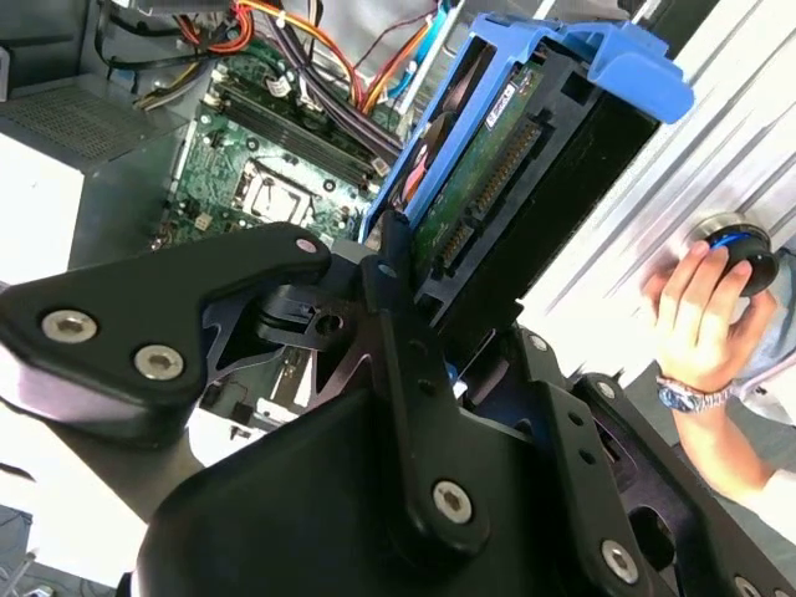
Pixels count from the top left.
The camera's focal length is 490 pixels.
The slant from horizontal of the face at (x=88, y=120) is 90 deg.
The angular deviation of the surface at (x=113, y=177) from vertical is 0 deg.
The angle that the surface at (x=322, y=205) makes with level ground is 3 deg.
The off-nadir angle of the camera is 32 deg.
